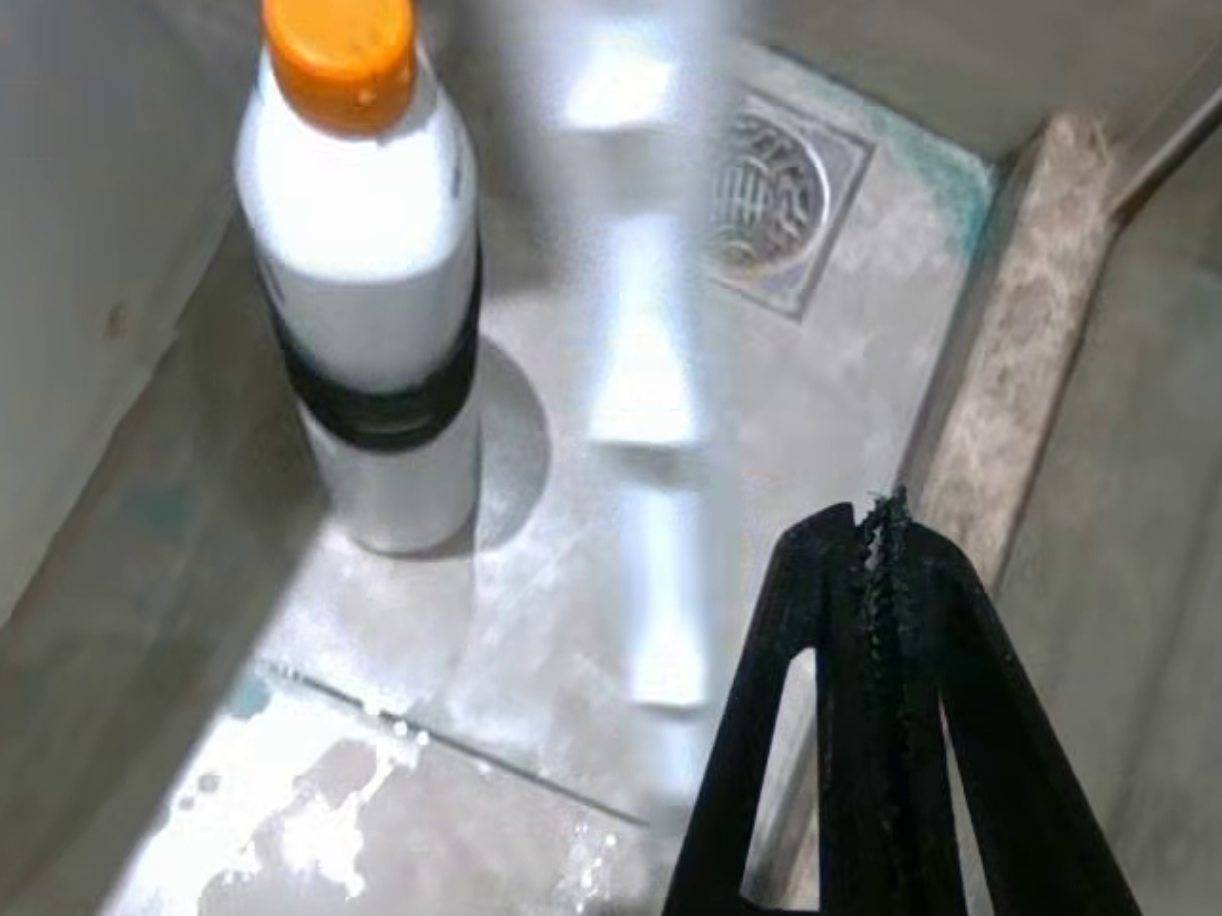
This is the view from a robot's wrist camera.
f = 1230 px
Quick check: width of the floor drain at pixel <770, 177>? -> About 5.4 centimeters.
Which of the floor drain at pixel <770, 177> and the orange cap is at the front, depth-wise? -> The orange cap.
